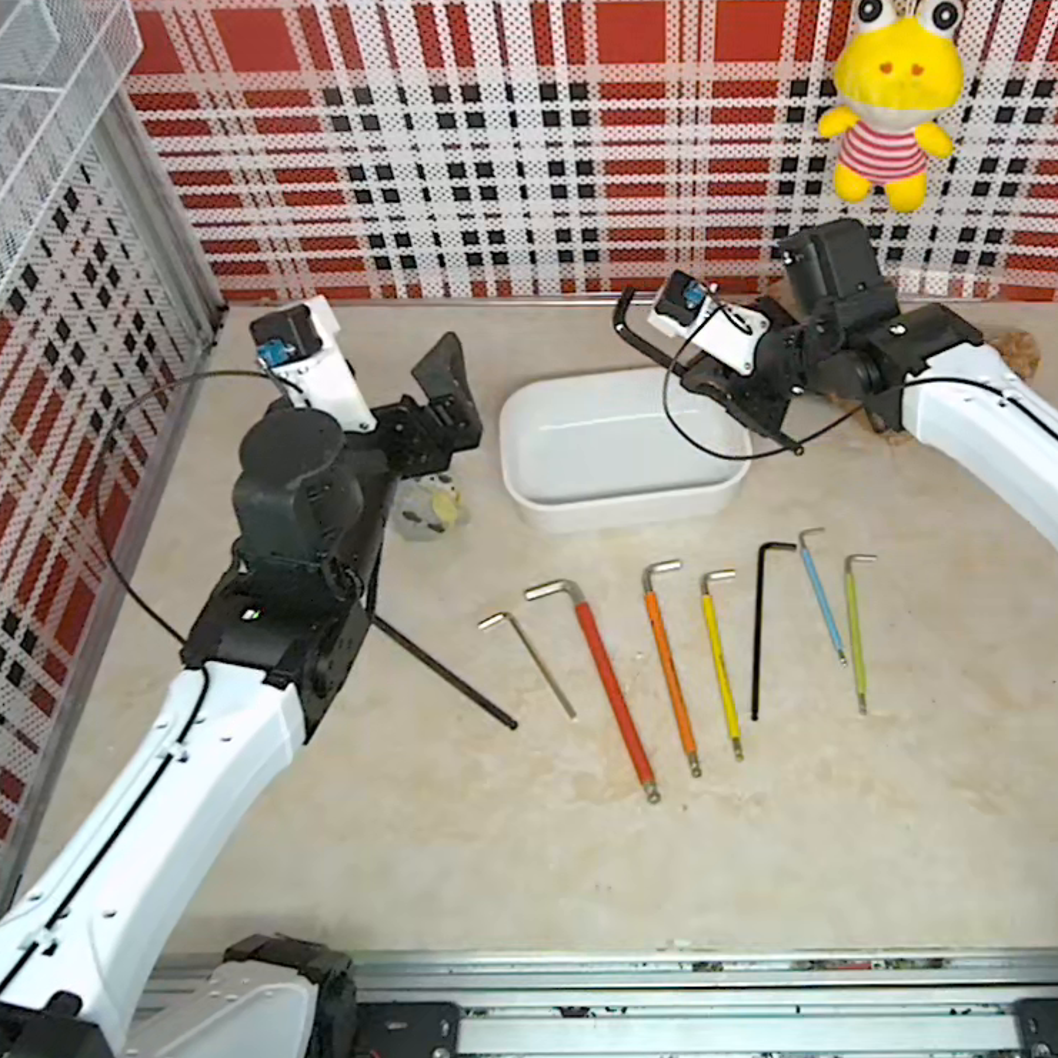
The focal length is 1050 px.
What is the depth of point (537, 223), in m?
1.219
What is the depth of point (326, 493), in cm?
57.6
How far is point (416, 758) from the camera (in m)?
0.908
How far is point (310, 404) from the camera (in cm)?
65.4
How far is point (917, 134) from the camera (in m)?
1.003
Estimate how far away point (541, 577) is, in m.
1.011
